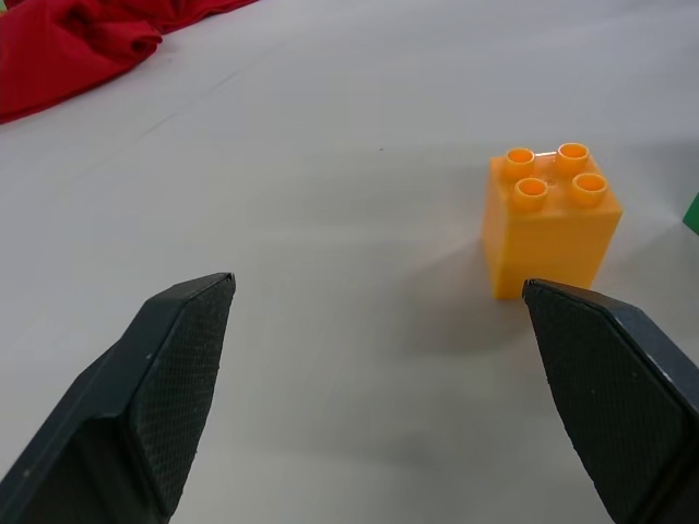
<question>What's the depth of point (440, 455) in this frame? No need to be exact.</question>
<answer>10 centimeters</answer>
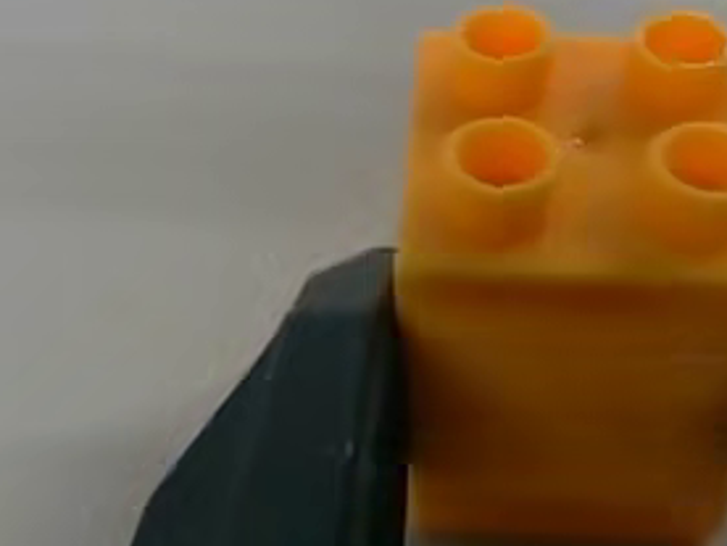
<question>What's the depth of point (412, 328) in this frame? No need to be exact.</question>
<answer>8 centimeters</answer>
